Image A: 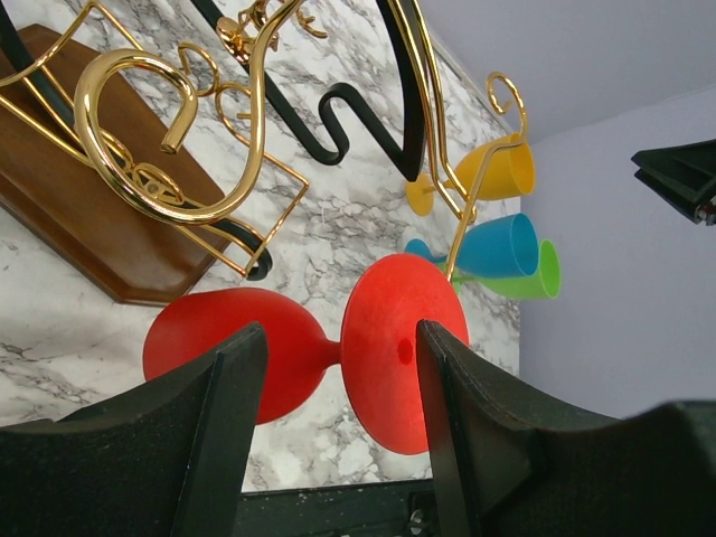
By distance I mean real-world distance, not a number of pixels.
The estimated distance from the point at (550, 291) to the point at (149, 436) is 24.4 inches.
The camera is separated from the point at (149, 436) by 2.6 inches.
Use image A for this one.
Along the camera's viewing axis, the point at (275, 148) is 18.9 inches out.
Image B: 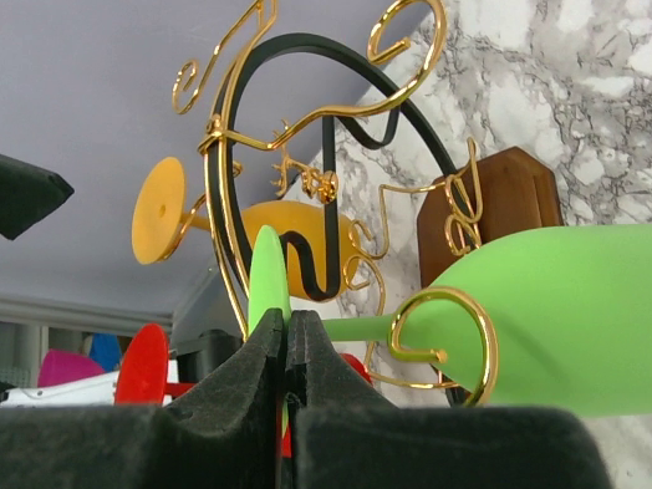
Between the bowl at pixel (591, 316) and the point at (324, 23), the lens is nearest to the bowl at pixel (591, 316).
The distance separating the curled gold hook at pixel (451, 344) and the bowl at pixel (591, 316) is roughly 1.9 inches.
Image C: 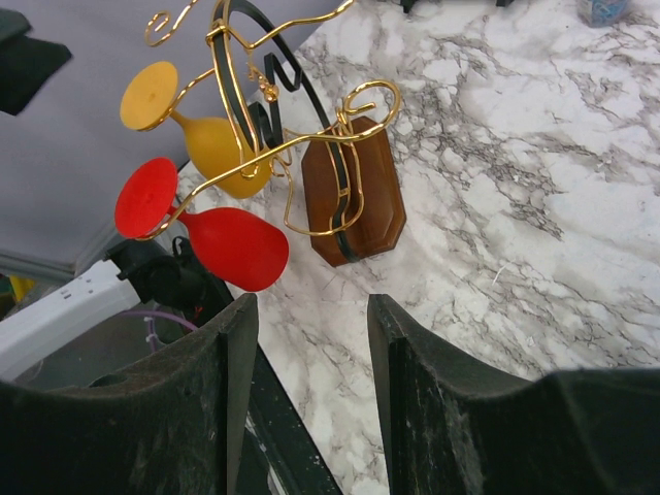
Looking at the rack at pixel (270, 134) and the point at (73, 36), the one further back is the point at (73, 36).
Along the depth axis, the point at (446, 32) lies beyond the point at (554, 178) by 5.0 inches.
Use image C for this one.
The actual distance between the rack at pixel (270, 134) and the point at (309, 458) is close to 15.1 inches.
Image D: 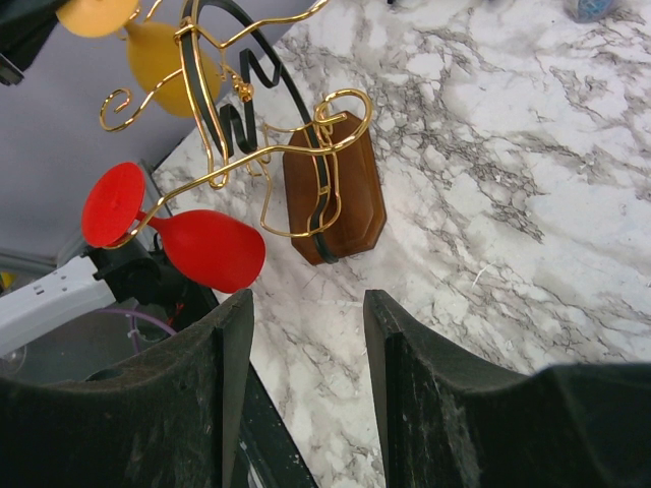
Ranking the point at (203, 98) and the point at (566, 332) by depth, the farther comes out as the point at (566, 332).
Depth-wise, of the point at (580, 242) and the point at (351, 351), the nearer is the point at (580, 242).
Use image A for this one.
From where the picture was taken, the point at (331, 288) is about 20.5 inches away.
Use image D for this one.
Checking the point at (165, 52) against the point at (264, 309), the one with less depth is the point at (165, 52).
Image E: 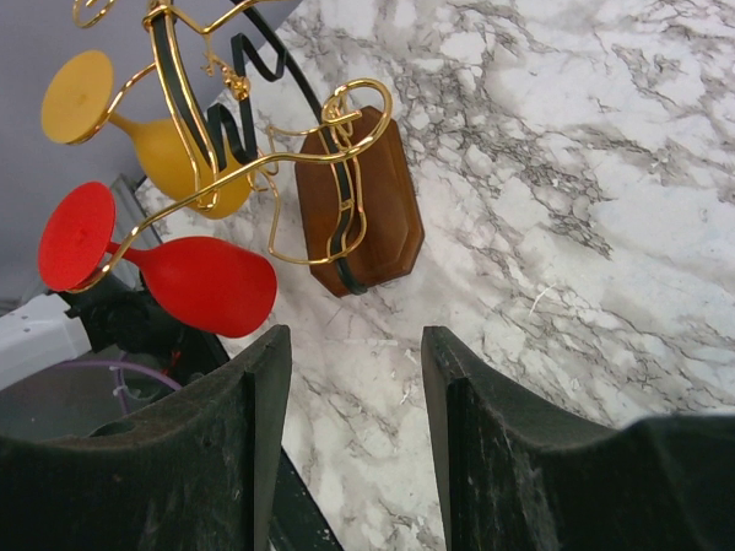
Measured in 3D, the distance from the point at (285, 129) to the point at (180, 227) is 7.9 inches.
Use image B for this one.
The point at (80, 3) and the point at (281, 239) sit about 15.4 inches from each other.
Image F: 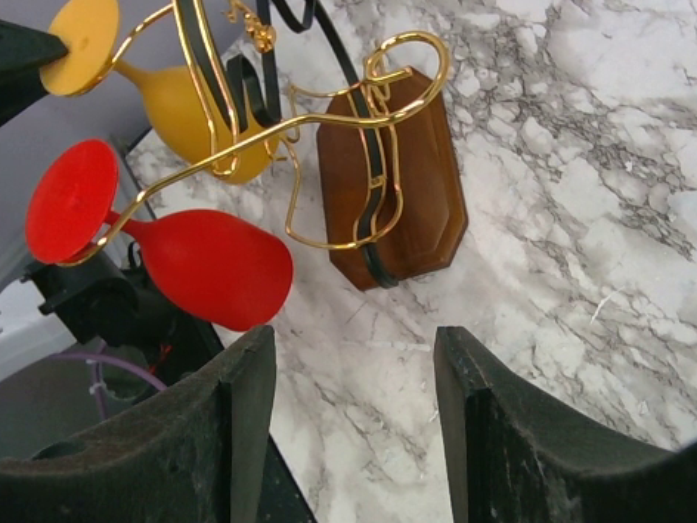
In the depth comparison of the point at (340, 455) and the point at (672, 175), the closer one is the point at (672, 175).
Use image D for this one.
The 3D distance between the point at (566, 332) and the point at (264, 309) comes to 14.5 inches.
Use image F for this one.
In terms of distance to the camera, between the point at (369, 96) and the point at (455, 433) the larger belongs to the point at (369, 96).
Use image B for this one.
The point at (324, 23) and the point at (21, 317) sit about 24.0 inches from each other.
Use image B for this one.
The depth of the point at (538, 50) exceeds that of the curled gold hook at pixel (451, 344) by 11.3 inches.
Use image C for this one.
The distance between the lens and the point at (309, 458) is 19.5 inches.
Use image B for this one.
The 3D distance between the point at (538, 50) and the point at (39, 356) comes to 92.1 inches.
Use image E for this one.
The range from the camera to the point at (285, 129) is 25.0 inches.
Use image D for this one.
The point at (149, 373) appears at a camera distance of 2.9 inches.
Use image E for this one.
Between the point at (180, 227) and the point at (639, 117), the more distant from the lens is the point at (180, 227).
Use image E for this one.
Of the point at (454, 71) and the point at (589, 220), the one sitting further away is the point at (454, 71).
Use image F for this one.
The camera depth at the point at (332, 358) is 21.4 inches.
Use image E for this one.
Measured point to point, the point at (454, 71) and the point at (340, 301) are 11.4 inches apart.
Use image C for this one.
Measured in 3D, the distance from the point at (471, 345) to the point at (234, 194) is 13.2 inches.
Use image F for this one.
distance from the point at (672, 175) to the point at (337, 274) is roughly 12.0 inches
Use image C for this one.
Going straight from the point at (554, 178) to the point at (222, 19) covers 15.3 inches.
